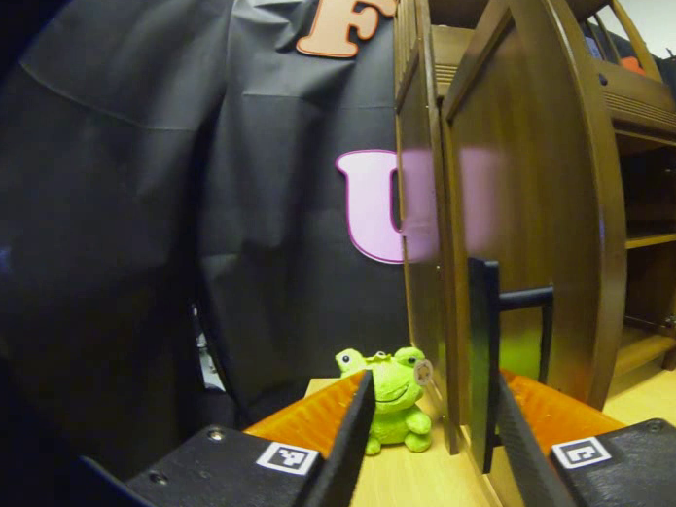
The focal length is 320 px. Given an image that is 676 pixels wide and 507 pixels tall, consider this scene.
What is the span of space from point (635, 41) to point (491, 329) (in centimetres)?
82.6

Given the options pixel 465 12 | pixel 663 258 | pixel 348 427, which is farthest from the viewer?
pixel 465 12

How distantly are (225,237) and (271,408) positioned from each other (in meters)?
0.43

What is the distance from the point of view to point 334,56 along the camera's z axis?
629 mm

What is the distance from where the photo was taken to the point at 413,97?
16.48 inches

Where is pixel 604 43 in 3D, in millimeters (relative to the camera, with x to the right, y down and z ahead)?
(631, -628, 389)

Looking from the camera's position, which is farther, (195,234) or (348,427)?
(195,234)

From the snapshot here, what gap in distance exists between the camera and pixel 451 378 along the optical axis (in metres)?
0.35

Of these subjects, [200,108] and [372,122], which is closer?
[200,108]

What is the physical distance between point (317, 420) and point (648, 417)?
2.067 feet

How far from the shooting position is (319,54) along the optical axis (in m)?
0.62

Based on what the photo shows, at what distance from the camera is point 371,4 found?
607mm

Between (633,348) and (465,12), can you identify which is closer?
(633,348)

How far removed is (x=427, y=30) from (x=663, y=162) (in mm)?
564

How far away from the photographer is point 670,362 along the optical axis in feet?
1.17

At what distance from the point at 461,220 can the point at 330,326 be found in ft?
1.60

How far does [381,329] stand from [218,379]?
1.323 ft

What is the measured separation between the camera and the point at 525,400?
0.10m

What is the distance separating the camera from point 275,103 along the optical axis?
0.59m

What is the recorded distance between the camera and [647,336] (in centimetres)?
43.6

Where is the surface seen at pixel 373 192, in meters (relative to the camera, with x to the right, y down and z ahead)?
(0.076, -0.156, 0.683)

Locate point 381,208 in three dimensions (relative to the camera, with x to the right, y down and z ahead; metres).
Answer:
(0.097, -0.114, 0.690)

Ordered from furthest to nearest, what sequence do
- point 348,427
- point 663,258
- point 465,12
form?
point 465,12 > point 663,258 > point 348,427
